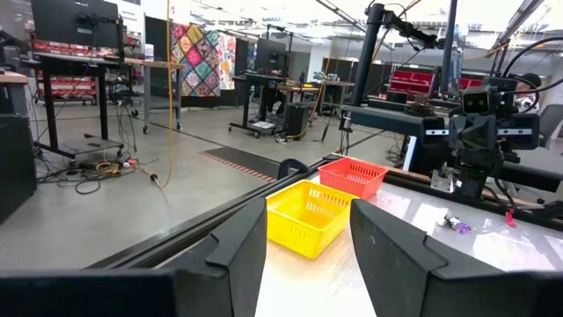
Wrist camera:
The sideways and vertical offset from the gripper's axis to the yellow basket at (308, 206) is 3.3 centimetres right and 20.5 centimetres down.
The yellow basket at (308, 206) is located 42.7 centimetres from the end effector's fingertips.
